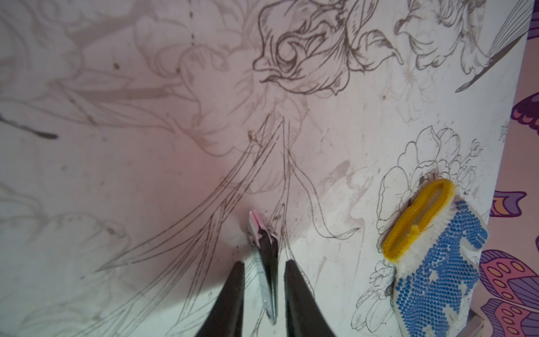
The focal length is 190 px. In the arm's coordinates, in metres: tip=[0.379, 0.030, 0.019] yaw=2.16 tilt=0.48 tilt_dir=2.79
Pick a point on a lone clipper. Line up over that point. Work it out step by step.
Lone clipper: pixel (264, 279)
Going straight down, the gripper lands at: (266, 272)
Gap right in the image ≈ -0.001 m
Gap up in the image ≈ -0.004 m
Image right, in the arm's axes = (cos(yaw), sin(yaw)) = (cos(2.16), sin(2.16)) = (-0.556, 0.831)
Image up, in the arm's axes = (-sin(yaw), cos(yaw)) = (-0.831, -0.556)
Move = gap right * image right + gap up * image up = -0.001 * (-0.556, 0.831) + (-0.004) * (-0.831, -0.556) = (0.004, 0.001) m
New position = tip + move = (0.379, 0.030) + (0.004, 0.001) = (0.383, 0.031) m
Distance to move = sqrt(0.004^2 + 0.001^2) = 0.004 m
Lined up to begin with (within 0.02 m)? 0.004 < 0.02, so yes
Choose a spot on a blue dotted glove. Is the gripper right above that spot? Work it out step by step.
Blue dotted glove: pixel (438, 262)
Going straight down, the gripper lands at: (266, 272)
Gap right in the image ≈ 0.173 m
Gap up in the image ≈ -0.046 m, ignoring height (the point only appears above the landing spot because of the viewpoint)
Image right, in the arm's axes = (cos(yaw), sin(yaw)) = (cos(2.16), sin(2.16)) = (-0.556, 0.831)
Image up, in the arm's axes = (-sin(yaw), cos(yaw)) = (-0.831, -0.556)
Move = gap right * image right + gap up * image up = 0.173 * (-0.556, 0.831) + (-0.046) * (-0.831, -0.556) = (-0.058, 0.169) m
New position = tip + move = (0.379, 0.030) + (-0.058, 0.169) = (0.321, 0.199) m
Distance to move = sqrt((-0.058)^2 + 0.169^2) = 0.179 m
Lined up (within 0.02 m)? 0.179 >= 0.02, so no
